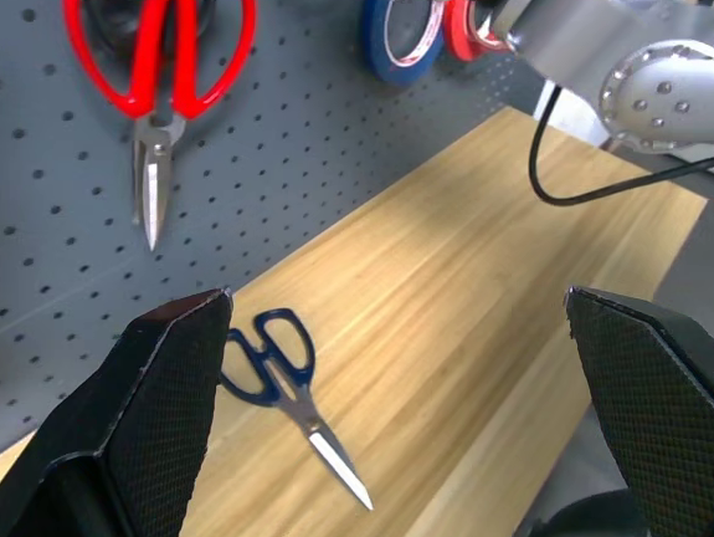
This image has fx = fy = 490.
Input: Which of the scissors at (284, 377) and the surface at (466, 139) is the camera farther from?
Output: The surface at (466, 139).
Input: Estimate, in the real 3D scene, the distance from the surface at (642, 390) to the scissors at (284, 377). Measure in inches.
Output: Roughly 12.7 in.
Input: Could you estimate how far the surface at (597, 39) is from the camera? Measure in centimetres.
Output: Roughly 21.7 cm.
